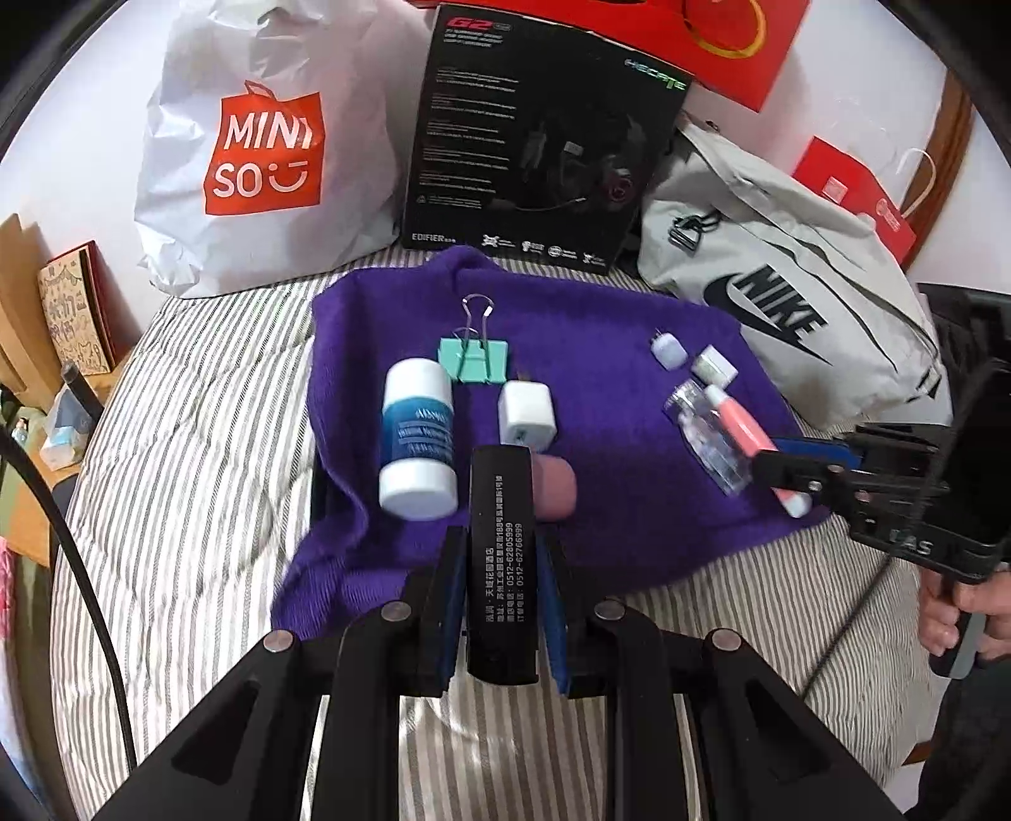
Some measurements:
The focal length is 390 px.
Which is closest to the camera between the white jar at <416, 477> and the white charger block at <524, 406>? Answer in JSON.
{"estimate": "white jar"}

What's the z-distance of the purple towel at <651, 520> from the camera? Report lengths in meters. Answer in JSON.
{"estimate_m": 0.211}

Tell me how long the white jar at <416, 477> is, end to end. Report lengths in meters. Answer in JSON.
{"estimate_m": 0.081}

To grasp the white jar at <416, 477>, what opening width is needed? Report lengths in meters. Answer in JSON.
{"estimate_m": 0.032}

